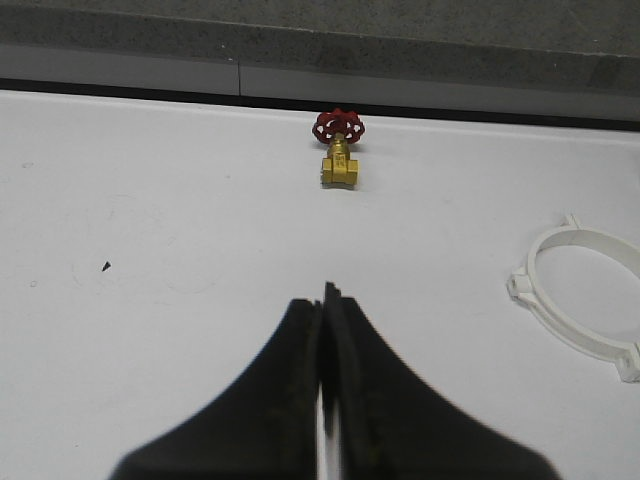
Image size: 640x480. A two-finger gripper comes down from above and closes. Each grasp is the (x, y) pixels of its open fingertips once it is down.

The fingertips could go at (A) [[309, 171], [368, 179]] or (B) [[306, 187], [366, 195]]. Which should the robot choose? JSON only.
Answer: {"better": "A", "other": "misses"}

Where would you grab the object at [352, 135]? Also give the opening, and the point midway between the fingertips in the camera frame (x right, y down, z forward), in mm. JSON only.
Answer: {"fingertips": [[300, 139], [360, 187]], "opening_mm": 88, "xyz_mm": [8, -55, 488]}

